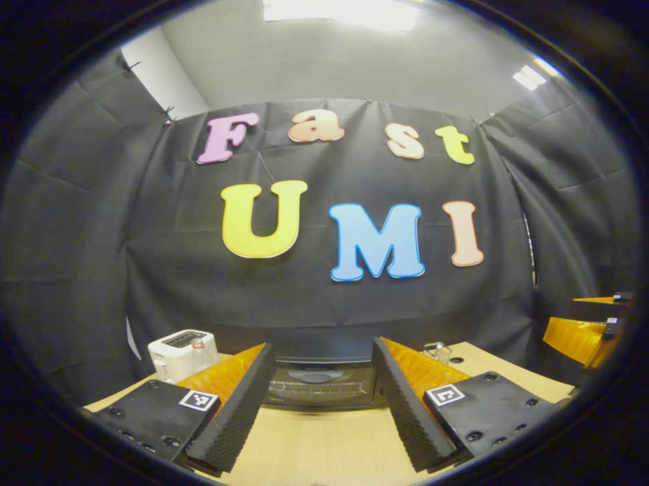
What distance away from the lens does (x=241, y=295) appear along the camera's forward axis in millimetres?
734

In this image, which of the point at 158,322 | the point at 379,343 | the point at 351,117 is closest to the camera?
the point at 379,343

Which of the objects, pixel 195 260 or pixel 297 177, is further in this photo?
pixel 297 177

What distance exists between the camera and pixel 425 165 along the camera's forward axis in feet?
2.93

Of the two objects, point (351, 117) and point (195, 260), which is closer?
point (195, 260)

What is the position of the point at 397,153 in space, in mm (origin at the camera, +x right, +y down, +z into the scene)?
(346, -476, 892)

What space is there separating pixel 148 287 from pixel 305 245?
28.74 inches

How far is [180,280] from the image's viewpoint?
2.362 ft

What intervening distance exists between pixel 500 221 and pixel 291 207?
3.406ft

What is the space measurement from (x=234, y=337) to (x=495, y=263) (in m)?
1.20

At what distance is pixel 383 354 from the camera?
0.379 ft

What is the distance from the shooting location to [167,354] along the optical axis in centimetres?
36.8

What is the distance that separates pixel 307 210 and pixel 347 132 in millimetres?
506

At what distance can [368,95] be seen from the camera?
2.01m

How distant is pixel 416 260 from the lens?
0.78 metres

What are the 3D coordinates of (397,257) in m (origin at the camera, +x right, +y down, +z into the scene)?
(0.277, 0.061, 0.782)

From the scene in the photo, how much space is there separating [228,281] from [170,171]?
725 mm

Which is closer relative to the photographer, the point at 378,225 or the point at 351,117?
the point at 378,225

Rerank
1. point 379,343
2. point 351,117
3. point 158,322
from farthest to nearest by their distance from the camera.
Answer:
point 351,117
point 158,322
point 379,343

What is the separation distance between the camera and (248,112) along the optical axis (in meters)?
0.95

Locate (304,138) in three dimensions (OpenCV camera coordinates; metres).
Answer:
(-0.087, -0.550, 0.891)

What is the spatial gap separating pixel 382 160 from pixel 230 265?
2.667 feet

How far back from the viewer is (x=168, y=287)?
70.7 centimetres
